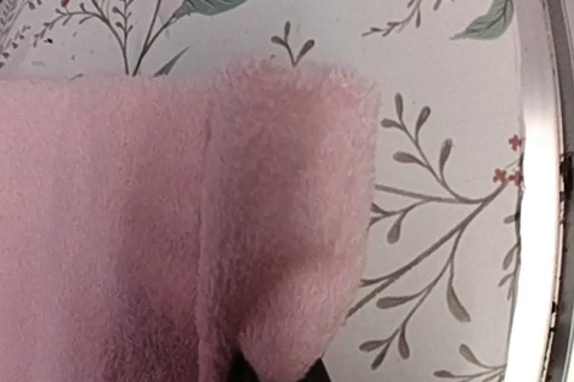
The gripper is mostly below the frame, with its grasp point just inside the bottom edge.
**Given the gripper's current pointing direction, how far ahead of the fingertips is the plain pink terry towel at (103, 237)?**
3.1 centimetres in the pointing direction.

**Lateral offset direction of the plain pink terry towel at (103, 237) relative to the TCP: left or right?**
Left, I think.

